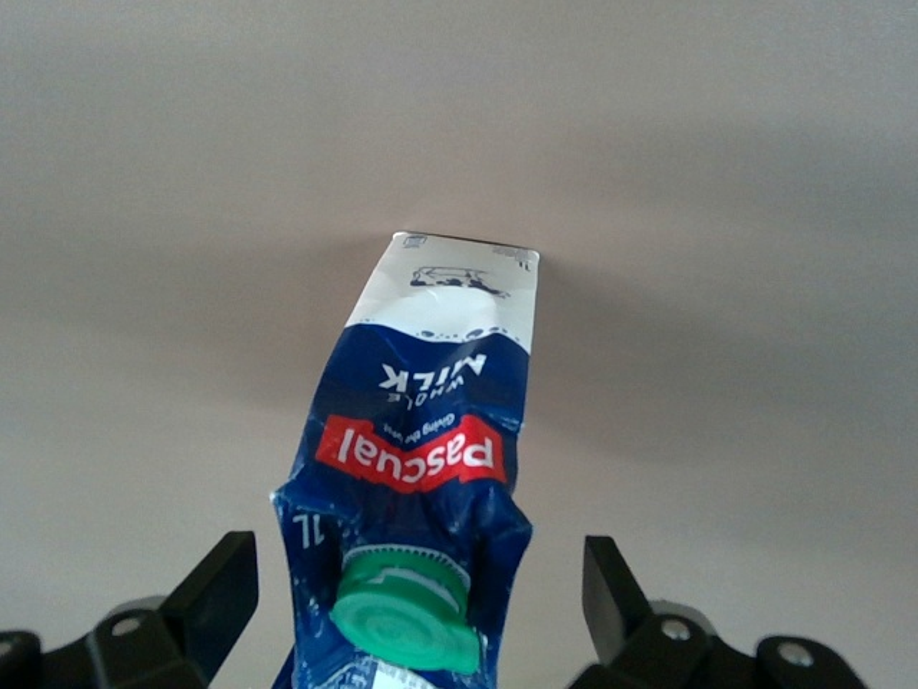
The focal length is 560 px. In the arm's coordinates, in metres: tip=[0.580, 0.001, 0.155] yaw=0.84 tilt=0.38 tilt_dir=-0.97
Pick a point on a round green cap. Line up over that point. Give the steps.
Round green cap: at (399, 609)
Spot straight below the gripper: (426, 548)
Gap right in the picture ≈ 0.001 m
Gap up in the picture ≈ 0.026 m, after correcting for the viewing angle (in raw pixels, the point is below the landing spot)
Picture right, in the arm's axes = (cos(yaw), sin(yaw)) = (cos(0.84), sin(0.84)) = (0.667, 0.745)
Picture up, in the arm's axes = (-sin(yaw), cos(yaw)) = (-0.745, 0.667)
Move = gap right * picture right + gap up * picture up = 0.001 * (0.667, 0.745) + 0.026 * (-0.745, 0.667) = (-0.019, 0.018) m
New position = tip + move = (0.580, 0.001) + (-0.019, 0.018) = (0.561, 0.019) m
Length of the move = sqrt((-0.019)^2 + 0.018^2) = 0.026 m
Lined up before the move (within 0.02 m)? 0.026 >= 0.02, so no
